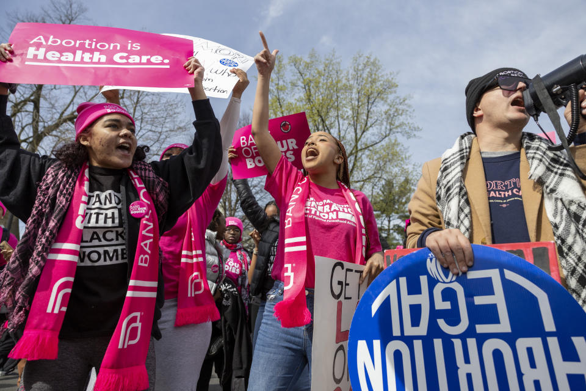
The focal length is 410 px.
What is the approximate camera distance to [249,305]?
5.18 metres

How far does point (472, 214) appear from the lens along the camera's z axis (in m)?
1.68

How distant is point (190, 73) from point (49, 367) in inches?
64.4

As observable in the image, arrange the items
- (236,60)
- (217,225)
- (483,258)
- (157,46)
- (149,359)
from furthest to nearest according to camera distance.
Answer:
(217,225) → (236,60) → (157,46) → (149,359) → (483,258)

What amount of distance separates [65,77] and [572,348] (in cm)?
253

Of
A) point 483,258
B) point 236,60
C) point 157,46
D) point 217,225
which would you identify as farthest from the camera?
point 217,225

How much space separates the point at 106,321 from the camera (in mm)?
1892

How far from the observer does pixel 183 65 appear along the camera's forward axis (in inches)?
94.5

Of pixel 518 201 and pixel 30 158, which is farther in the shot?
pixel 30 158

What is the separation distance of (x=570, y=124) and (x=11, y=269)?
237 cm

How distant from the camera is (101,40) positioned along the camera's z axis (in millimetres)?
2402

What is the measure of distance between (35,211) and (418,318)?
175 centimetres

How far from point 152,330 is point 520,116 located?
2.01 metres

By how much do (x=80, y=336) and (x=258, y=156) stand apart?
1.89 m

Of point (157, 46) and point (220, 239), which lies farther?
point (220, 239)

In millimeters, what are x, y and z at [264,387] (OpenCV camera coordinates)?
(-151, 997, 2141)

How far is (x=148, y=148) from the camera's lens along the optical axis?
8.14 feet

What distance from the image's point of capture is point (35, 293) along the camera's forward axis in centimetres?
182

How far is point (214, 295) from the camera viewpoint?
4.46m

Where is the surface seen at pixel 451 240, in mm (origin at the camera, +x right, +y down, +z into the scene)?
(512, 145, 1327)

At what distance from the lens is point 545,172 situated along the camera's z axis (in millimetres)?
1623

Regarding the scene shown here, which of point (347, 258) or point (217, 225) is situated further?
point (217, 225)

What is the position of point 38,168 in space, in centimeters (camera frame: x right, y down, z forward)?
(-128, -14, 206)
